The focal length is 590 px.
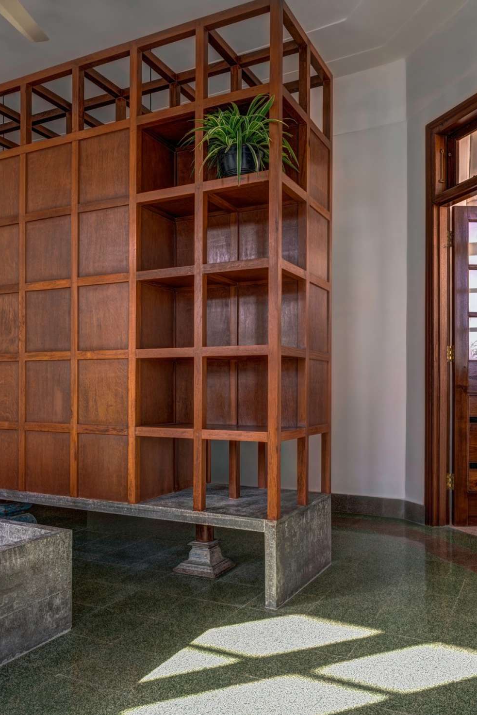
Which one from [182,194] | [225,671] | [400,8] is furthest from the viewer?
[400,8]

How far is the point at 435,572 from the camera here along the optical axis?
133 inches

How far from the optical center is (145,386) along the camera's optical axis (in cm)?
341

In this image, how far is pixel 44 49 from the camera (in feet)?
15.3

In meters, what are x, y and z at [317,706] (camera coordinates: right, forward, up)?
(0.27, 1.96, -1.17)

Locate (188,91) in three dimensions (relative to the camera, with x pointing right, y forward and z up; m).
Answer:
(-0.33, 3.93, 1.73)

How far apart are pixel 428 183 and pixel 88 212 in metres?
2.54

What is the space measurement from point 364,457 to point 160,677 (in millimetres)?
3017

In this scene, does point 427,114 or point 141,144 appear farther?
point 427,114

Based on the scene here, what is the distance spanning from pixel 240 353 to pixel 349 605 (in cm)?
134

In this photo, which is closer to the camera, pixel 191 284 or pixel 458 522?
pixel 191 284

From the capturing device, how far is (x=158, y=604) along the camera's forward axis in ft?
9.39

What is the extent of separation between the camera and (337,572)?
3.37 m

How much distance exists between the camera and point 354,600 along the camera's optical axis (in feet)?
9.64

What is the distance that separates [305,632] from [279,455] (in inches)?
31.6

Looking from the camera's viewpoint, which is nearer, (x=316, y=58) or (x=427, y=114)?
(x=316, y=58)

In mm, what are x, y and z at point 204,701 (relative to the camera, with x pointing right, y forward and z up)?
(-115, 1988, -1169)

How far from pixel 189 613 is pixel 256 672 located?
2.07 feet

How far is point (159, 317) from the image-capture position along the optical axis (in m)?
3.58

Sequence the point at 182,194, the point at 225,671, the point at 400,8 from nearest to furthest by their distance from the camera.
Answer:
the point at 225,671 → the point at 182,194 → the point at 400,8

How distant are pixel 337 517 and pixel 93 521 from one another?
1.93 m

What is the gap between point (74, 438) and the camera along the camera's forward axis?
3.44 meters

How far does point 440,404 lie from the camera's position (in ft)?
14.5
